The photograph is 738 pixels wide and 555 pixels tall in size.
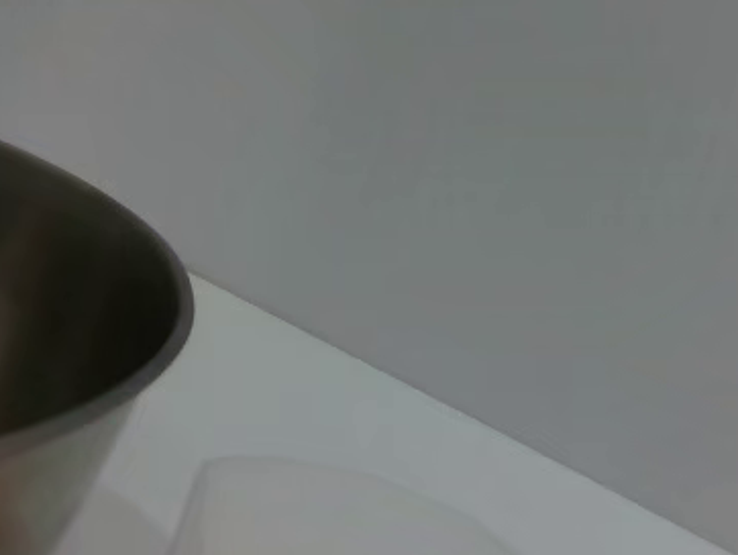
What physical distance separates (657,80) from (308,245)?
170mm

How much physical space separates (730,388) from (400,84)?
168 millimetres

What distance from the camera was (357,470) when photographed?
1.412ft

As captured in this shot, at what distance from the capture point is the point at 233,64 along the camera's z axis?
51.9 centimetres

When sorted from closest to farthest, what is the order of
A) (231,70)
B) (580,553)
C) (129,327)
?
1. (129,327)
2. (580,553)
3. (231,70)

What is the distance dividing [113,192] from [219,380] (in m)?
0.144

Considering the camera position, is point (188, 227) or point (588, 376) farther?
point (188, 227)

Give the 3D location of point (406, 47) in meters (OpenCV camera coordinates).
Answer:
(0.014, -0.088, 0.468)

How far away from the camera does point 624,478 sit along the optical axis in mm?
453

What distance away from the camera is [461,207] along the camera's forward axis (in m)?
0.469

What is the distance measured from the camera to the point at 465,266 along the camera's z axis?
47.4 cm

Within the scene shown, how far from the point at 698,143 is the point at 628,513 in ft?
0.446

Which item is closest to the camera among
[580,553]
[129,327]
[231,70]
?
[129,327]

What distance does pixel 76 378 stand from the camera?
0.270 m

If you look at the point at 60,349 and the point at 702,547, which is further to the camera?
the point at 702,547

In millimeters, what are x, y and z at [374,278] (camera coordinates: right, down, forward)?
(2, 0, 501)

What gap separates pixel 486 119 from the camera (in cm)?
45.5

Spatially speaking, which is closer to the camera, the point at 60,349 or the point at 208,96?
the point at 60,349

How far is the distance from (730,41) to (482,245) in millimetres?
124

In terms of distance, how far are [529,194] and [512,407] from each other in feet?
0.275

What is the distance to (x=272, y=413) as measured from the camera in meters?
0.455

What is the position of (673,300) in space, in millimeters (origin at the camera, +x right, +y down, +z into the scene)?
(107, 9, 426)

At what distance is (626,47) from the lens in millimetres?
418
